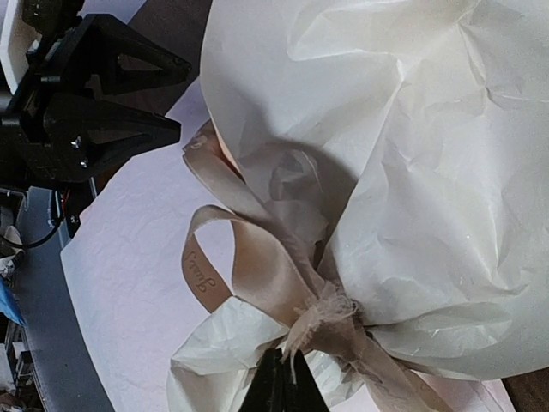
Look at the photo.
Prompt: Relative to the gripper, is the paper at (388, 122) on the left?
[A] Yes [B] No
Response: B

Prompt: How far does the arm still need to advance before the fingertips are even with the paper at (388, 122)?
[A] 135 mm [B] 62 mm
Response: B

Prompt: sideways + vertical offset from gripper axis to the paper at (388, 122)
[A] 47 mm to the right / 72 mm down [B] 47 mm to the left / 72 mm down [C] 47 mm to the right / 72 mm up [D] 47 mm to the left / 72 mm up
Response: C

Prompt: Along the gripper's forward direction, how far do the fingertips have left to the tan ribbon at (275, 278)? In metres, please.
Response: 0.019 m

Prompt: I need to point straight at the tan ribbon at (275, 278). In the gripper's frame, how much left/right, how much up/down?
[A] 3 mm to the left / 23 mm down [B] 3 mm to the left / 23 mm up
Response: B

